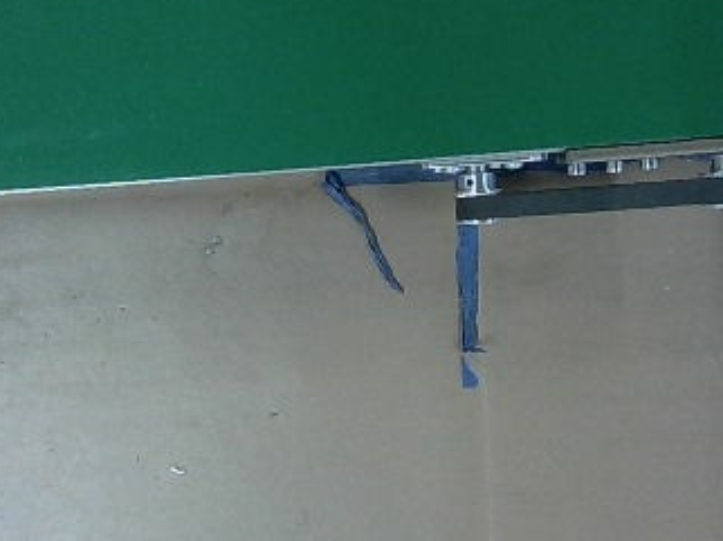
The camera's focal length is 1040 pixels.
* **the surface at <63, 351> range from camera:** 491 mm
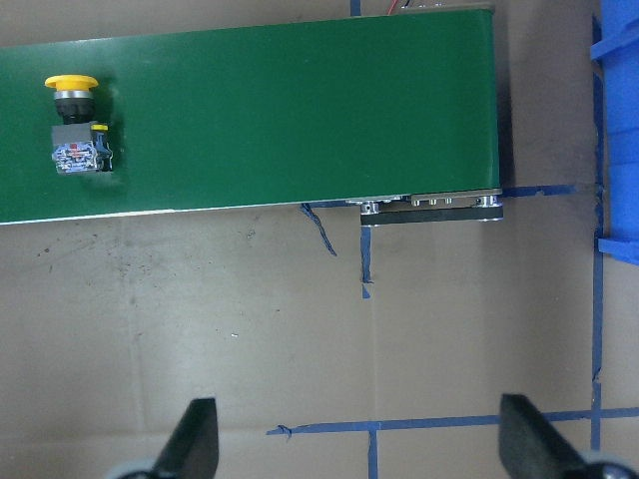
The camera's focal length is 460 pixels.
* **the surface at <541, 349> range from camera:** 487 mm
